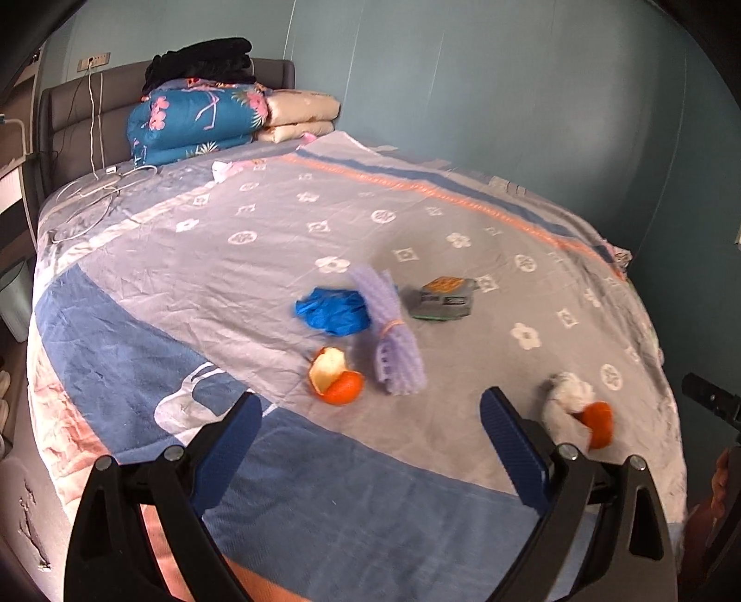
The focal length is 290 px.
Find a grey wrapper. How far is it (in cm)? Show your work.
Position in the image: (441, 301)
Endpoints: (415, 297), (472, 300)
Size in pixels = √((472 - 415)² + (300 - 297)²) = 57 px
Real size ≈ 6.8 cm
Depth = focal length · real size / size in pixels = 290 · 6.8 / 57 = 34.6 cm
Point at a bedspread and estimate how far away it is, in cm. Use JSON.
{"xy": [231, 277], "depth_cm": 33.4}
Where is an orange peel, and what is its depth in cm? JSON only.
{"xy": [335, 377], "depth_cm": 22.8}
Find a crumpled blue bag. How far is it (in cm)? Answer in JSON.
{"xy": [335, 311], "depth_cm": 28.2}
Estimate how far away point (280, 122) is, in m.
1.21
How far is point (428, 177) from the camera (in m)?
0.72
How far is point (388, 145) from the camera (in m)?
1.56
